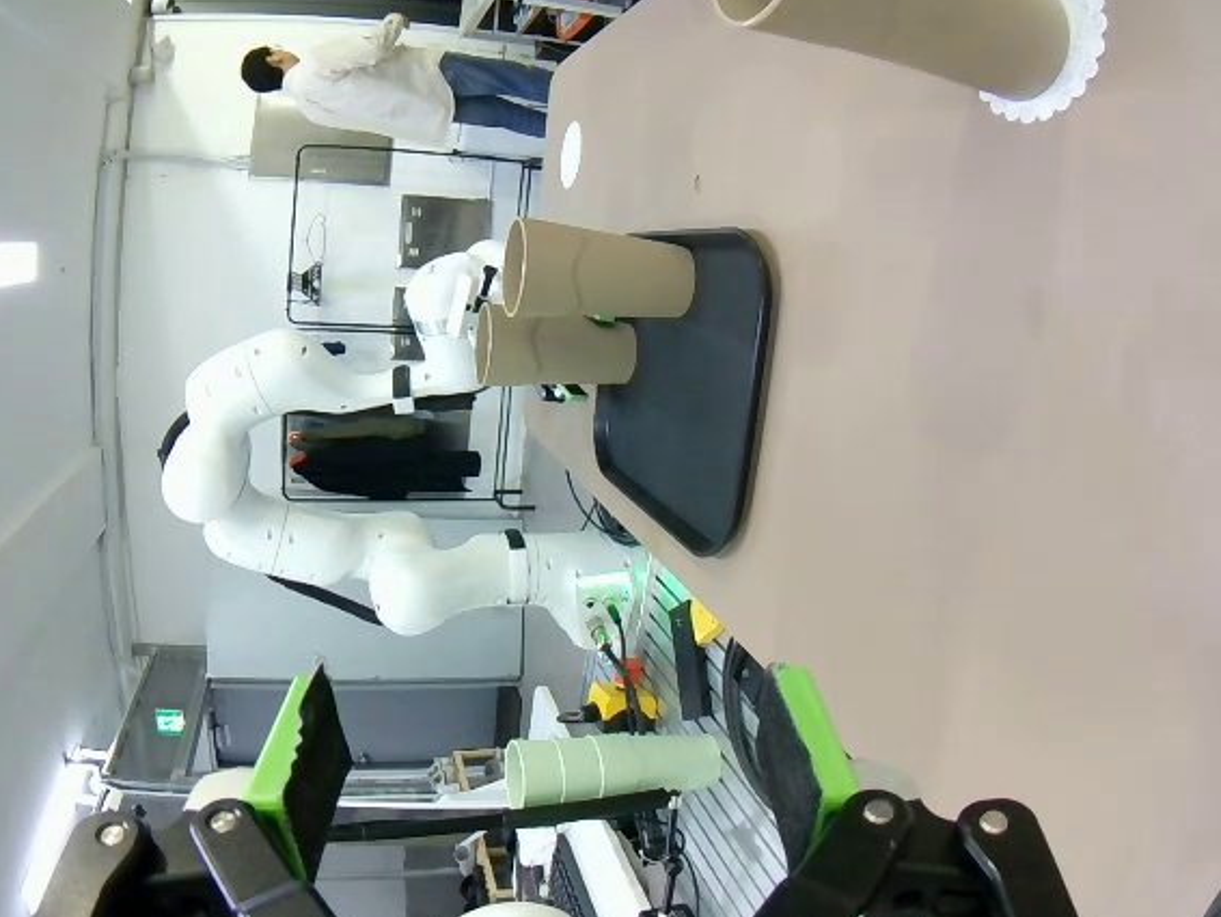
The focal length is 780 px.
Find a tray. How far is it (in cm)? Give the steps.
Pixel: (676, 432)
Endpoints: (662, 526), (704, 231)
Apparent span = sqrt((704 - 662)^2 + (526 - 231)^2) = 298 px
True span: about 26.4 cm
Depth = focal length * true span / apparent span = 780 * 26.4 / 298 = 69.1 cm
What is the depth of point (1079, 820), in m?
0.27
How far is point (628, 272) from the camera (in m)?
0.64
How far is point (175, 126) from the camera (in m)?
3.75
